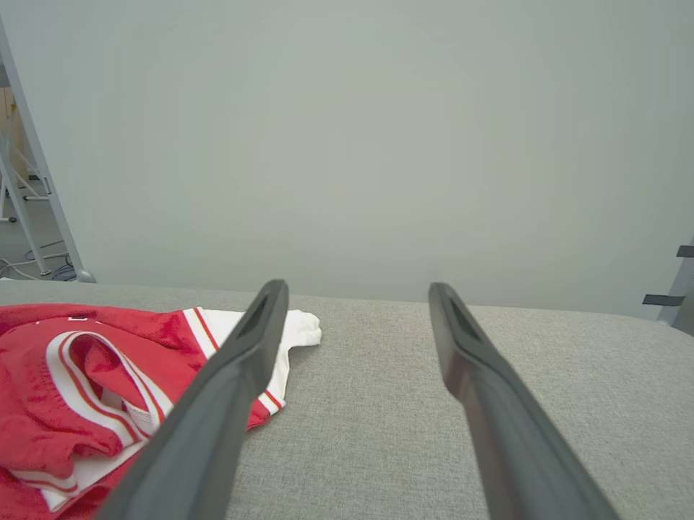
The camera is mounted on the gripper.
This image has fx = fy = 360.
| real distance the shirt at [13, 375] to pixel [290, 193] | 0.463m. |
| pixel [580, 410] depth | 0.286m. |
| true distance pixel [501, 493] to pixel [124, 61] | 0.757m. |
